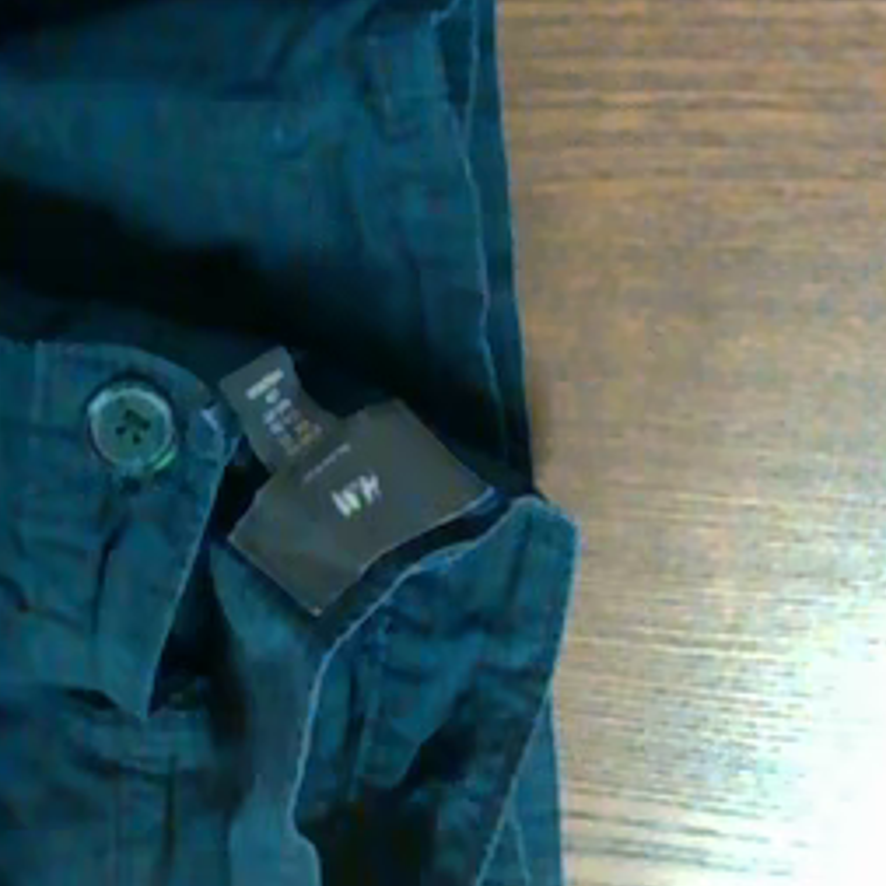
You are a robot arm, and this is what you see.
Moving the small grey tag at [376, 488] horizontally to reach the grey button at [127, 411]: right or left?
left
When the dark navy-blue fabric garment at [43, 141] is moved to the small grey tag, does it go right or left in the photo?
right
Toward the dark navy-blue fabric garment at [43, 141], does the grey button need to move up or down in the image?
up
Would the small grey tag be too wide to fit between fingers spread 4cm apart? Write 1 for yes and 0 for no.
0
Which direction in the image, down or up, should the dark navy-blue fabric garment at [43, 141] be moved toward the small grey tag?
down
